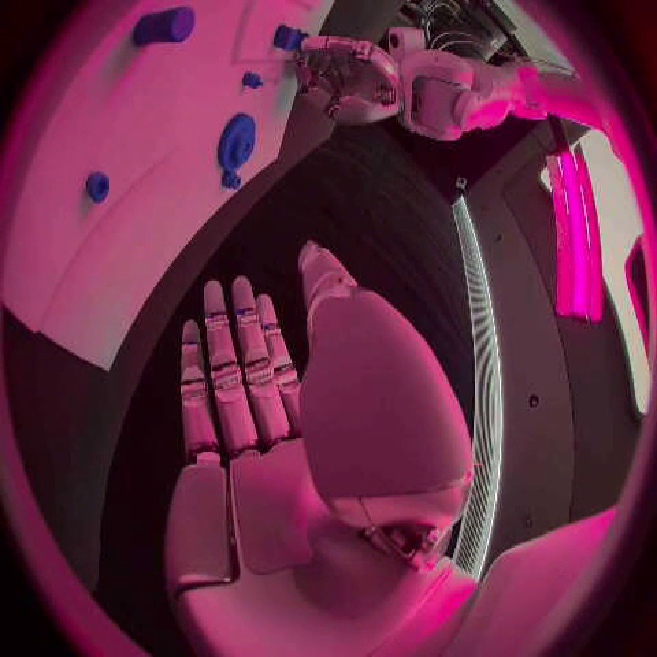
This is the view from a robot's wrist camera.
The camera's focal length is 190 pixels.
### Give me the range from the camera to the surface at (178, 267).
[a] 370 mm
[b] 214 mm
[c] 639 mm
[b] 214 mm

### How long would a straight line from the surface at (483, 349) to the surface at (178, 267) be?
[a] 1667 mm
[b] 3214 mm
[a] 1667 mm

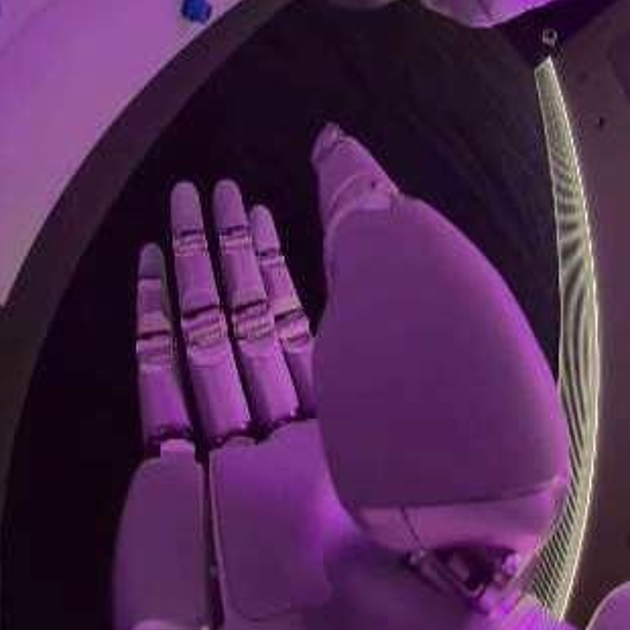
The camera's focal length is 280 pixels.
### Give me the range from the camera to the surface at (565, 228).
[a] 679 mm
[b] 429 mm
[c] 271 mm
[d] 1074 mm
[d] 1074 mm

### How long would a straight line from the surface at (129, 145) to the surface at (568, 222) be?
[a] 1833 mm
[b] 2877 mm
[a] 1833 mm

